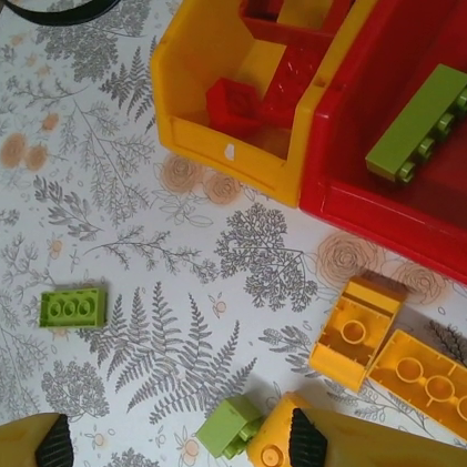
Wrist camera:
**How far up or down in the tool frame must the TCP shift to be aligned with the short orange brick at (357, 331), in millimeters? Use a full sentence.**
The up/down move of the end effector in its own frame that lines it up with the short orange brick at (357, 331) is 65 millimeters down.

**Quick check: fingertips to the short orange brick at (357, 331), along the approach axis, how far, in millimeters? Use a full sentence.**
The along-axis distance from the fingertips to the short orange brick at (357, 331) works out to 135 millimeters.

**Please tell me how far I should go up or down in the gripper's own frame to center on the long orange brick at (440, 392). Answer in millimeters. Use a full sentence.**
The up/down move of the end effector in its own frame that lines it up with the long orange brick at (440, 392) is 80 millimeters down.

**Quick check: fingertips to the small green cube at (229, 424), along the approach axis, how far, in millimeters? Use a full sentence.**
The along-axis distance from the fingertips to the small green cube at (229, 424) works out to 125 millimeters.

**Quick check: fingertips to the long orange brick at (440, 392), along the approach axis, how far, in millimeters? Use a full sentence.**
The along-axis distance from the fingertips to the long orange brick at (440, 392) works out to 102 millimeters.

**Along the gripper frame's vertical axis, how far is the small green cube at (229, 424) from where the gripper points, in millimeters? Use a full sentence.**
The up/down offset of the small green cube at (229, 424) from the tool axis, in the tool frame, is 123 millimeters down.

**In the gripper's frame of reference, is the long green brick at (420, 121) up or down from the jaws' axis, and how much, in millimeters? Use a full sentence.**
The gripper's vertical error to the long green brick at (420, 121), expressed in its own frame, is 44 millimeters up.

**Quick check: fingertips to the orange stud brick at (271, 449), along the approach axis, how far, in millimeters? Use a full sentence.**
The along-axis distance from the fingertips to the orange stud brick at (271, 449) works out to 107 millimeters.

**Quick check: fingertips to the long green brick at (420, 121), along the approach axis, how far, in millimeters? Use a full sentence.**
The along-axis distance from the fingertips to the long green brick at (420, 121) works out to 176 millimeters.

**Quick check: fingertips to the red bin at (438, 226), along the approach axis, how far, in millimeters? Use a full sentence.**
The along-axis distance from the fingertips to the red bin at (438, 226) works out to 130 millimeters.

